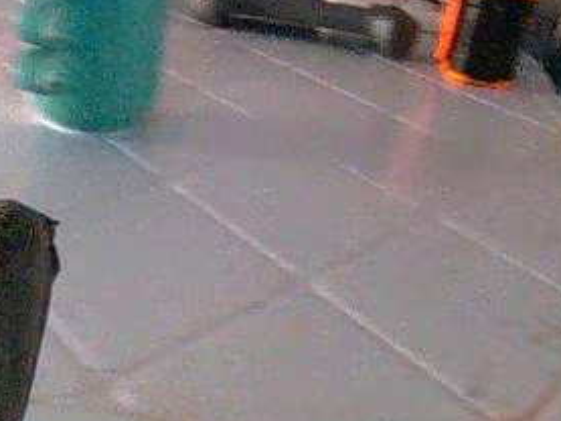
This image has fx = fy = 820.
From this vantage point, how far off is pixel (173,166), in inches?
Answer:
17.4
Which would the camera see as farther away: pixel (292,211) or pixel (296,341)?
Answer:
pixel (292,211)
Compute the depth of pixel (460,21) in camera coordinates. I need it in inches.
Answer:
27.3
If I'm looking through this camera, how far away is pixel (316,98), in inches?
Answer:
23.5
i need the depth for pixel (513,90)
I need it in inches.
Answer:
27.7
distance from camera to pixel (225,197), in inches?
Answer:
16.4
How long would a straight line from pixel (225,197) to pixel (460,21) be, in inches?
Answer:
14.2
